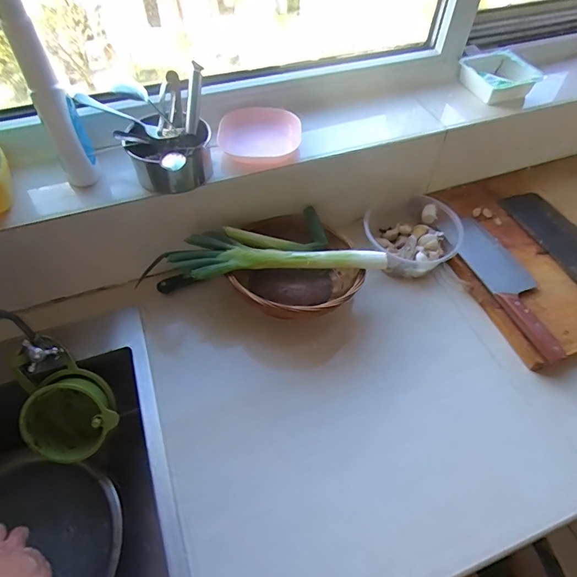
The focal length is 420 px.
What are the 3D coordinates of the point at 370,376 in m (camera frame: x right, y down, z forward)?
(0.122, 0.131, 0.618)

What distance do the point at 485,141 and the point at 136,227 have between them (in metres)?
0.65

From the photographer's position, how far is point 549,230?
767mm

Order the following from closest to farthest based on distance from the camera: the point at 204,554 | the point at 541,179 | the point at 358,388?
the point at 204,554 < the point at 358,388 < the point at 541,179

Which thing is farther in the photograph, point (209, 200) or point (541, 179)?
point (541, 179)

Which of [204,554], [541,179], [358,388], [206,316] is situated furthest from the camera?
[541,179]

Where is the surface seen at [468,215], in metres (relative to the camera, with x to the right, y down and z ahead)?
(0.336, -0.136, 0.773)

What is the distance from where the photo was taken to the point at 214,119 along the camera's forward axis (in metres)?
0.65

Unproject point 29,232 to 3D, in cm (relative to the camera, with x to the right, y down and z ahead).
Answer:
(-37.4, -8.1, 60.0)

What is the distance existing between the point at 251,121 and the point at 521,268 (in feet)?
1.70

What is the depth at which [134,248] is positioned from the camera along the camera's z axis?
0.71 meters

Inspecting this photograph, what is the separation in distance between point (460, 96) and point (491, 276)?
381 millimetres

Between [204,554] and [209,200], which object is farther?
[209,200]

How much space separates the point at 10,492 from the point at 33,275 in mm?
335

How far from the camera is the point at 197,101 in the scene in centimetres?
61.3

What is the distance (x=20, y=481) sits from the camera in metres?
0.64

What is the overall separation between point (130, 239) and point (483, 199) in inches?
25.93

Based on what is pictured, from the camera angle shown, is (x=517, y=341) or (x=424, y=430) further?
(x=517, y=341)

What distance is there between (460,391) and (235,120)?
541 mm

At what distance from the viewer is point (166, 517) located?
1.653 ft

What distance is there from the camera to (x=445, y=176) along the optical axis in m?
0.80

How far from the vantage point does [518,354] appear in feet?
2.07

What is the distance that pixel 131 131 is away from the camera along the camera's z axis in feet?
1.95
